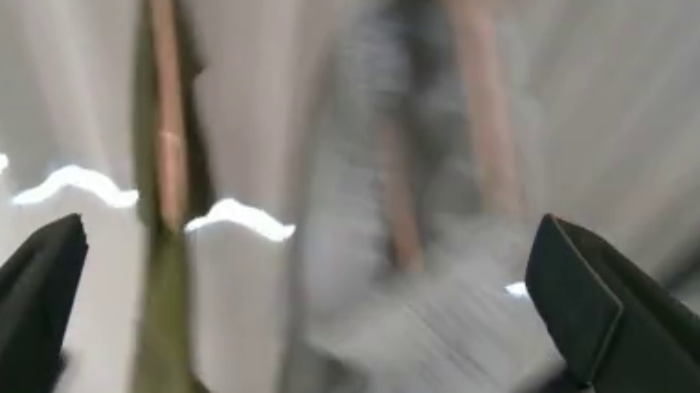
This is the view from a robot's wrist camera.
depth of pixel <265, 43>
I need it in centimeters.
111.1
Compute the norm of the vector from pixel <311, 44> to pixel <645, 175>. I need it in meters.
0.681
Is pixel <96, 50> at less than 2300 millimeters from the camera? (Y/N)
Y.
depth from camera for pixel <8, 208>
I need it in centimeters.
133.5
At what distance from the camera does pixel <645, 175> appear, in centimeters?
122.1
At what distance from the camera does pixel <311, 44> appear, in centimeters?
109.9
